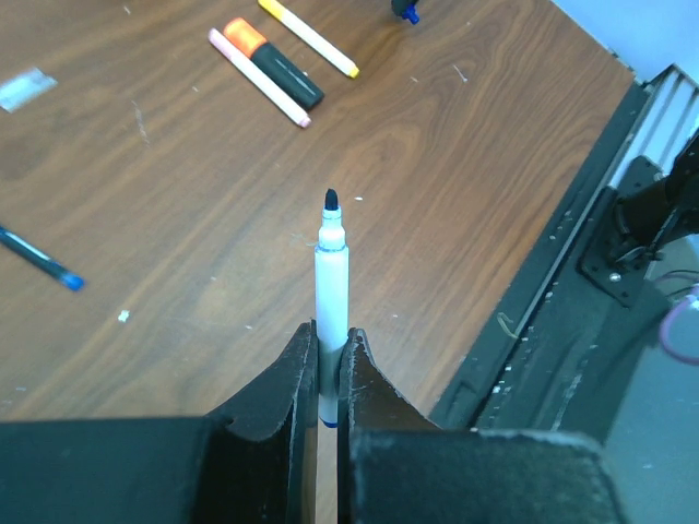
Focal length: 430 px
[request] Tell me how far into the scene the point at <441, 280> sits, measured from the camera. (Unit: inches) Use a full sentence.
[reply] The z-distance from the camera to the point at <441, 280> is 15.3 in.
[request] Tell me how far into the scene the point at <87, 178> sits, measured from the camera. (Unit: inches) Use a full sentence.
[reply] The z-distance from the camera to the point at <87, 178> is 12.8 in.
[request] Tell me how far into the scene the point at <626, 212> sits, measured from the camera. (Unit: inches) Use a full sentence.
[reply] The z-distance from the camera to the point at <626, 212> is 17.7 in.
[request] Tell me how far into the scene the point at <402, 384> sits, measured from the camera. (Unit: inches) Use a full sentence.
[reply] The z-distance from the camera to the point at <402, 384> is 13.7 in.
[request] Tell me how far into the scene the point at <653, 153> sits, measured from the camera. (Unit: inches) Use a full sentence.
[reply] The z-distance from the camera to the point at <653, 153> is 20.8 in.
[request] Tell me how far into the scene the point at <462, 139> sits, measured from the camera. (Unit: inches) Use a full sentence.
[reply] The z-distance from the camera to the point at <462, 139> is 17.6 in.
